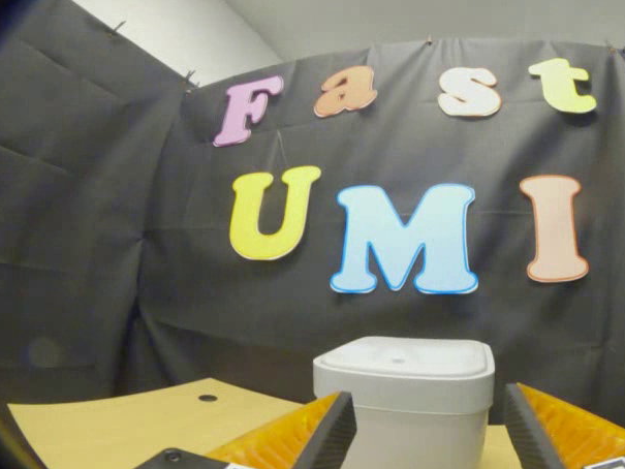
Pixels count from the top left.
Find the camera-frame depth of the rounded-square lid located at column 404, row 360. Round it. about 0.4 m
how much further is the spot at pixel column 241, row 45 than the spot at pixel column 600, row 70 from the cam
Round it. about 1.9 m
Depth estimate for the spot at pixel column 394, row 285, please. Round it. about 0.9 m
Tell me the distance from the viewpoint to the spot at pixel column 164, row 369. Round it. about 1.3 m
